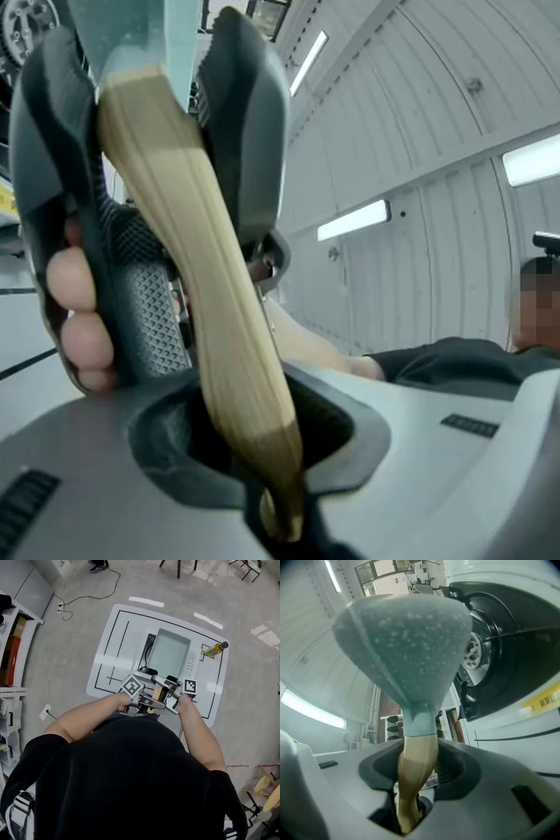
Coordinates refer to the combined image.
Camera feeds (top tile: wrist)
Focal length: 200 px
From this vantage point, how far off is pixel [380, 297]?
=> ~2.21 metres
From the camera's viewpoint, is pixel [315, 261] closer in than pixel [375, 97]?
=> no
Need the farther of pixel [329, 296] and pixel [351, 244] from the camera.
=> pixel [329, 296]
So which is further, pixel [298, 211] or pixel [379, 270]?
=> pixel [298, 211]
